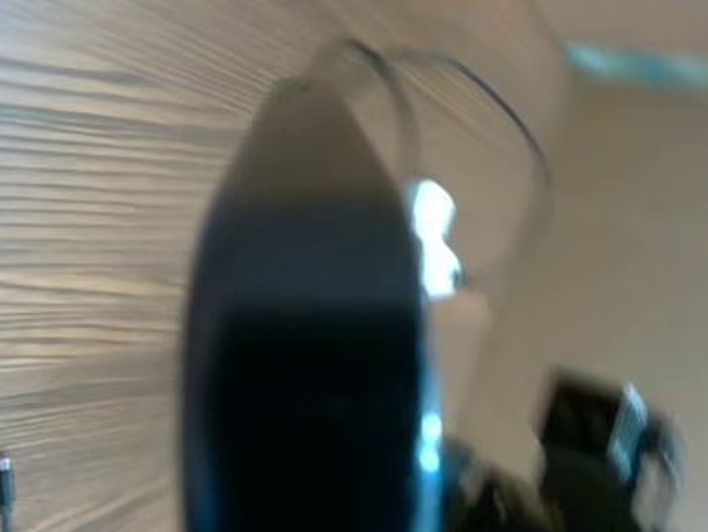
Question: What is the depth value of point column 162, row 352?
1) 27.0 in
2) 9.8 in
3) 16.3 in
4) 5.9 in
Answer: 3) 16.3 in

Question: How far away from the viewer does point column 583, row 398 sit?
1) 7.3 in
2) 4.3 in
3) 21.4 in
4) 12.5 in
Answer: 4) 12.5 in

Question: Guess how far point column 582, row 63 is from the lens.
1) 24.3 in
2) 57.0 in
3) 37.2 in
Answer: 3) 37.2 in

Question: How far from the camera would you say point column 497, row 306 is?
1) 15.2 in
2) 39.4 in
3) 9.5 in
4) 24.5 in
Answer: 2) 39.4 in

Question: Give me the range from the camera to point column 6, row 188.
1) 11.5 in
2) 5.7 in
Answer: 1) 11.5 in

Question: Point column 50, row 358 and point column 519, row 225: which one is nearer to the camera?
1) point column 519, row 225
2) point column 50, row 358
Answer: 2) point column 50, row 358

